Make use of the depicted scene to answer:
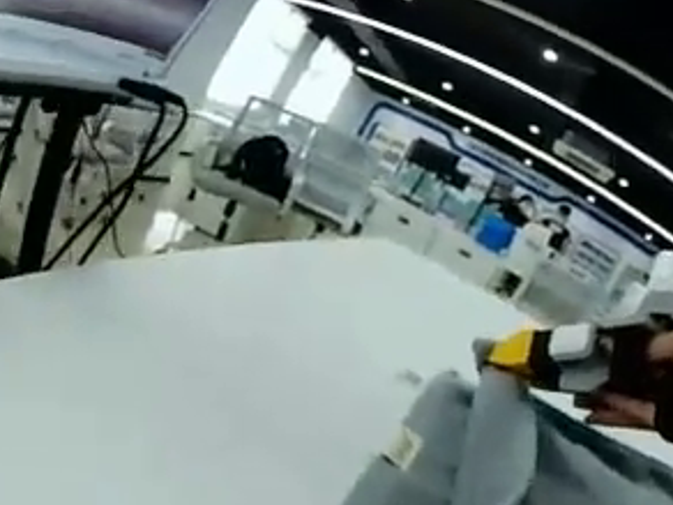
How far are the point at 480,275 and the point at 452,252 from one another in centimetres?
21.0

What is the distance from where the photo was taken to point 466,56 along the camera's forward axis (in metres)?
5.20

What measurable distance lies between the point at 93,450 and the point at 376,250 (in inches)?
29.76

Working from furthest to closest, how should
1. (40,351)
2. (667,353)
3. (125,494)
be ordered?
(667,353)
(40,351)
(125,494)

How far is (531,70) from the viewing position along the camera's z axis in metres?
4.75

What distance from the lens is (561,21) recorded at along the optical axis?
3514 millimetres

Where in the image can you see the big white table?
(28, 441)

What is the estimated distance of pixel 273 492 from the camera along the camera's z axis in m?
0.18

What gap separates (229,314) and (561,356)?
22.9 centimetres

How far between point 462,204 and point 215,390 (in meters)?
5.96

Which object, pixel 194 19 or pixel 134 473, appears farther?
pixel 194 19

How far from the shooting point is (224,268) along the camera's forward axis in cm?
43.3

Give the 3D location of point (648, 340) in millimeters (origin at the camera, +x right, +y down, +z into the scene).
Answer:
(191, 47, 254)

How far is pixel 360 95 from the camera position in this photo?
620.0 cm

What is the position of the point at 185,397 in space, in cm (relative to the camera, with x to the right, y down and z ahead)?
(-7.6, 6.6, 22.4)

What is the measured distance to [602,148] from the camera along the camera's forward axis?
5.17 meters

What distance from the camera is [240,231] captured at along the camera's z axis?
10.131ft

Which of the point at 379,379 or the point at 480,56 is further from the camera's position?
the point at 480,56

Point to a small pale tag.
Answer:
(402, 453)
